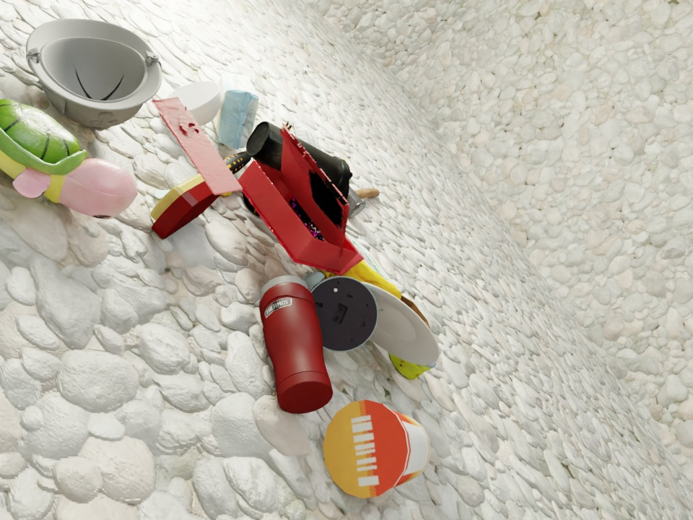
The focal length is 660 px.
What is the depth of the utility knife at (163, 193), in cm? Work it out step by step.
Edges: (152, 194), (231, 194)
True span across the line of sight ~ 13.4 cm
Span in pixels = 231 - 152 = 79 px
Distance = focal length * true span / span in pixels = 660 * 13.4 / 79 = 111.9 cm
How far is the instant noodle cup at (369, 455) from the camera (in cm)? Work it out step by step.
Edges: (322, 448), (430, 448)
True span across the line of sight ~ 15.0 cm
Span in pixels = 430 - 322 = 108 px
Distance = focal length * true span / span in pixels = 660 * 15.0 / 108 = 91.7 cm
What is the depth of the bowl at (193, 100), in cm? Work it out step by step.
Edges: (177, 88), (211, 121)
True span across the line of sight ~ 8.9 cm
Span in pixels = sqrt((211 - 177)**2 + (121 - 88)**2) = 47 px
Distance = focal length * true span / span in pixels = 660 * 8.9 / 47 = 125.0 cm
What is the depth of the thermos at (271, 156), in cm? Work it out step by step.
Edges: (250, 136), (348, 181)
True span across the line of sight ~ 20.7 cm
Span in pixels = sqrt((348 - 250)**2 + (181 - 136)**2) = 108 px
Distance = focal length * true span / span in pixels = 660 * 20.7 / 108 = 126.5 cm
